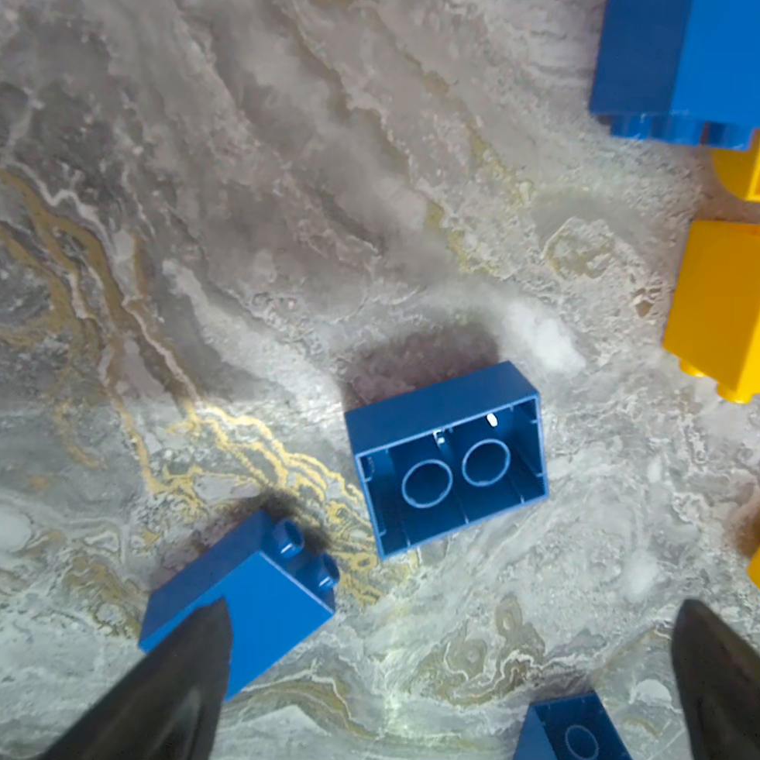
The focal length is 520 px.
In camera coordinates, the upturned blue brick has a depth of 13.9 cm.
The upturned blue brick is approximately 5.0 cm in width.
